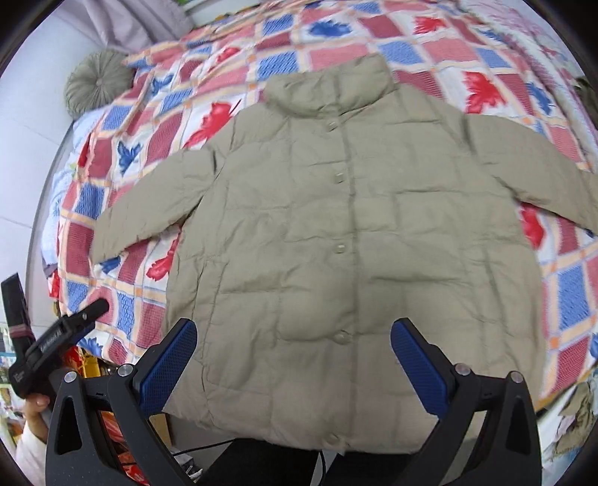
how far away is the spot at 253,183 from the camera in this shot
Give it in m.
Along the camera's viewing axis, the spot at 253,183 is 0.329m out.
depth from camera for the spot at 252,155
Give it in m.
In camera coordinates, the spot at 252,155 has a depth of 0.338m.
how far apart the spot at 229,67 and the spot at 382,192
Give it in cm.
Between the spot at 229,67 and the spot at 382,192, the distance is 51.6cm.
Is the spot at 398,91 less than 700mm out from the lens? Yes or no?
Yes.
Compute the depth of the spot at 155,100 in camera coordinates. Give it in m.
In this image, the depth of the spot at 155,100 is roughly 0.498m.
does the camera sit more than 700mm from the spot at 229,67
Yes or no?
No.
